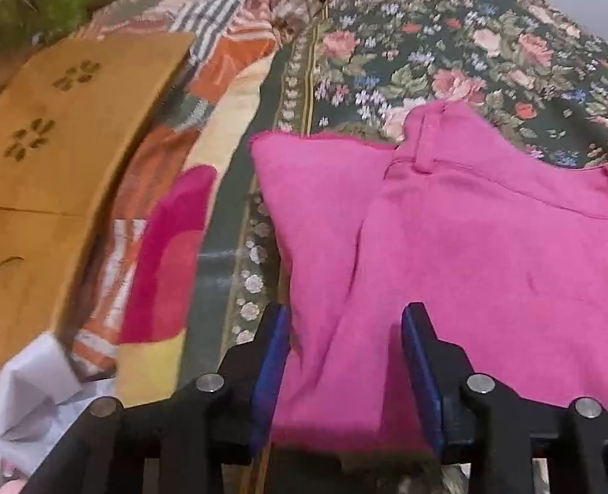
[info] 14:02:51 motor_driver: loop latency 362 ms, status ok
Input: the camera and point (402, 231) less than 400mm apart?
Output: yes
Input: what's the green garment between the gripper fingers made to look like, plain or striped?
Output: it's actually pink, and plain
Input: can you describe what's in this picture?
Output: a two-fingered black gripper is over a pink garment lying on dark floral fabric, with patterned cloth and a wooden-looking panel with flower-shaped marks on the left.
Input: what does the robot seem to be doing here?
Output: it seems to be folding or picking up a piece of clothing.
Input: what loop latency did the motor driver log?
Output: 362 ms
